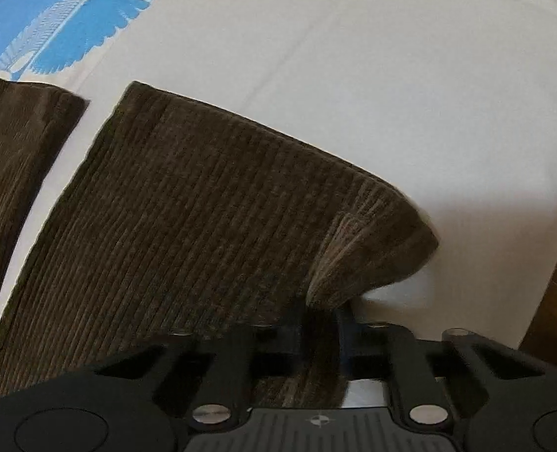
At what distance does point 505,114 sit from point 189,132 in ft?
0.582

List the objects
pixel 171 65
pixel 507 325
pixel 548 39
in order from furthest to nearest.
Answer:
1. pixel 171 65
2. pixel 548 39
3. pixel 507 325

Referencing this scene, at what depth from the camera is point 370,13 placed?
8.02 inches

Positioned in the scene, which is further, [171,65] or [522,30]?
[171,65]

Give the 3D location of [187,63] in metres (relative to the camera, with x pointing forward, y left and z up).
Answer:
(0.237, 0.066, 0.113)

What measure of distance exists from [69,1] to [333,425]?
53.2 centimetres

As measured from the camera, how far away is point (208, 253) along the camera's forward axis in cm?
16.5

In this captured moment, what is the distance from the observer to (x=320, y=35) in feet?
0.684

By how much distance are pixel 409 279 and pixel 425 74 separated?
0.114 meters

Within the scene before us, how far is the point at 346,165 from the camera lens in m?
0.174

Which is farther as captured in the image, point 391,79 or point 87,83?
point 87,83

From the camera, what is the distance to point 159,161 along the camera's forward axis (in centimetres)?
20.7

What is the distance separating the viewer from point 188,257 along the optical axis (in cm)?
16.7

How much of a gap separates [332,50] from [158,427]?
209 millimetres

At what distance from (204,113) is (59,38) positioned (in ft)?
0.928

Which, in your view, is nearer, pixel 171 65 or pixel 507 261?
pixel 507 261

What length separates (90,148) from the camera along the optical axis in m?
0.230

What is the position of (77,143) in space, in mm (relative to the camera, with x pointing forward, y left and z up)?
(252, 158, 62)

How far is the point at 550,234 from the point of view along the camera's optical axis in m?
0.142

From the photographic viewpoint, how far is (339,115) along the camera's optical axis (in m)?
0.187

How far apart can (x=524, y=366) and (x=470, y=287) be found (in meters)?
0.087

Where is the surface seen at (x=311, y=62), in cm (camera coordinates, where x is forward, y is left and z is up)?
(20.4, -1.8, 9.7)

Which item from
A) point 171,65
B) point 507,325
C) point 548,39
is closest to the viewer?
point 507,325
